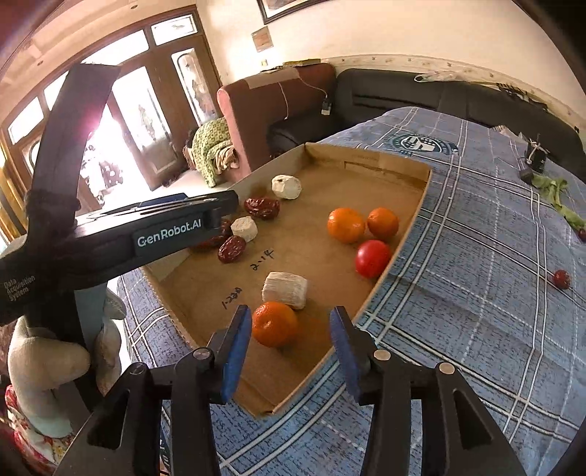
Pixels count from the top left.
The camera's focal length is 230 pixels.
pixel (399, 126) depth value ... 414 mm
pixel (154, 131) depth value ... 2315 mm
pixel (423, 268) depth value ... 177 mm
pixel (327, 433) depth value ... 109 mm
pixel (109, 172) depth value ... 2501 mm
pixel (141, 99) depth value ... 1961 mm
